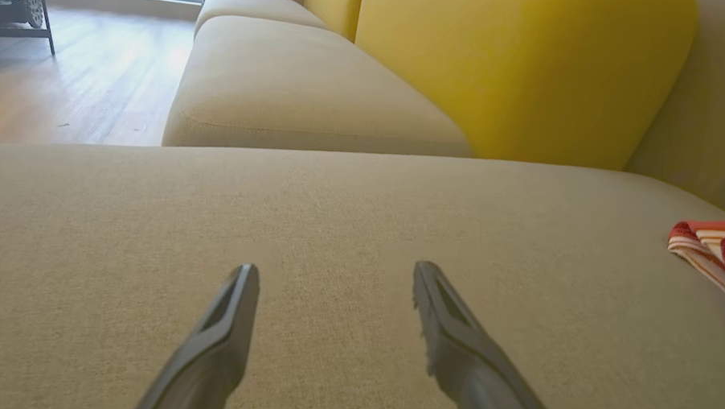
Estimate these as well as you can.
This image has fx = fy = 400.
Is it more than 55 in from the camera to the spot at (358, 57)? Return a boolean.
False

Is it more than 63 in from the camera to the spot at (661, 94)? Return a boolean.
False

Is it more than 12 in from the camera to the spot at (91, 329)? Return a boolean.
False

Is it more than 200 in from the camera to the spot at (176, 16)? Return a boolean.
False

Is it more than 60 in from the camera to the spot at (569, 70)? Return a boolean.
False

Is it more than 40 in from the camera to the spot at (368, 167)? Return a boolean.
False

